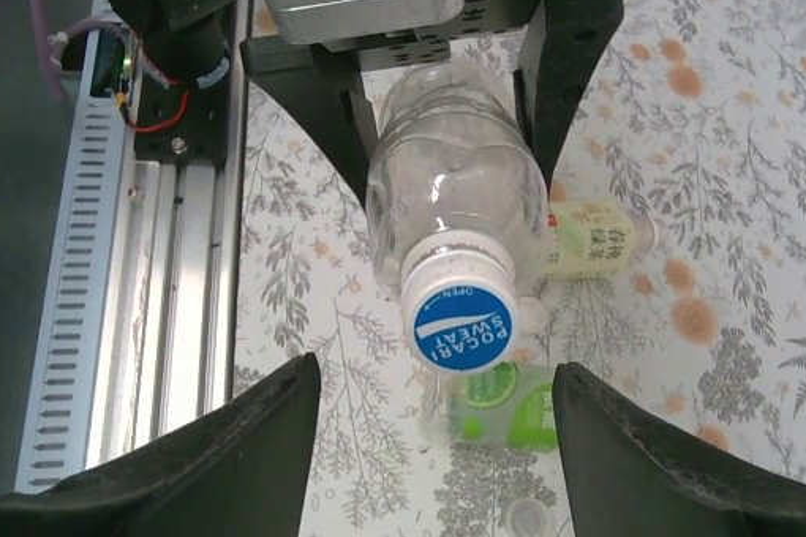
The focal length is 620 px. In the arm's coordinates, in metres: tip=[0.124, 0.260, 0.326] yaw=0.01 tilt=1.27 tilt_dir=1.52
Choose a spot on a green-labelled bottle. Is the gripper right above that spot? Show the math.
Green-labelled bottle: pixel (511, 405)
Spot straight below the gripper: (428, 383)
Gap right in the image ≈ 0.100 m
Gap up in the image ≈ 0.053 m, after correcting for the viewing angle (in raw pixels, the point is below the landing spot)
Image right, in the arm's axes = (cos(yaw), sin(yaw)) = (cos(0.01), sin(0.01)) = (1.000, 0.010)
Image up, in the arm's axes = (-sin(yaw), cos(yaw)) = (-0.010, 1.000)
Move = gap right · image right + gap up · image up = 0.100 · (1.000, 0.010) + 0.053 · (-0.010, 1.000) = (0.099, 0.054) m
New position = tip + move = (0.124, 0.260) + (0.099, 0.054) = (0.223, 0.314) m
Distance to move = √(0.099² + 0.054²) = 0.113 m
Lined up (within 0.02 m)? 0.113 ≥ 0.02, so no
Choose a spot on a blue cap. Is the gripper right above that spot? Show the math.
Blue cap: pixel (463, 313)
Spot straight below the gripper: (428, 383)
Gap right in the image ≈ 0.006 m
Gap up in the image ≈ 0.014 m
Image right, in the arm's axes = (cos(yaw), sin(yaw)) = (cos(0.01), sin(0.01)) = (1.000, 0.010)
Image up, in the arm's axes = (-sin(yaw), cos(yaw)) = (-0.010, 1.000)
Move = gap right · image right + gap up · image up = 0.006 · (1.000, 0.010) + 0.014 · (-0.010, 1.000) = (0.006, 0.014) m
New position = tip + move = (0.124, 0.260) + (0.006, 0.014) = (0.130, 0.274) m
Distance to move = √(0.006² + 0.014²) = 0.015 m
Lined up (within 0.02 m)? 0.015 < 0.02, so yes
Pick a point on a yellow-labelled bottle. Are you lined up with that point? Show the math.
Yellow-labelled bottle: pixel (598, 242)
Spot straight below the gripper: (428, 383)
Gap right in the image ≈ 0.175 m
Gap up in the image ≈ 0.183 m
Image right, in the arm's axes = (cos(yaw), sin(yaw)) = (cos(0.01), sin(0.01)) = (1.000, 0.010)
Image up, in the arm's axes = (-sin(yaw), cos(yaw)) = (-0.010, 1.000)
Move = gap right · image right + gap up · image up = 0.175 · (1.000, 0.010) + 0.183 · (-0.010, 1.000) = (0.173, 0.185) m
New position = tip + move = (0.124, 0.260) + (0.173, 0.185) = (0.297, 0.445) m
Distance to move = √(0.173² + 0.185²) = 0.253 m
Lined up (within 0.02 m)? 0.253 ≥ 0.02, so no
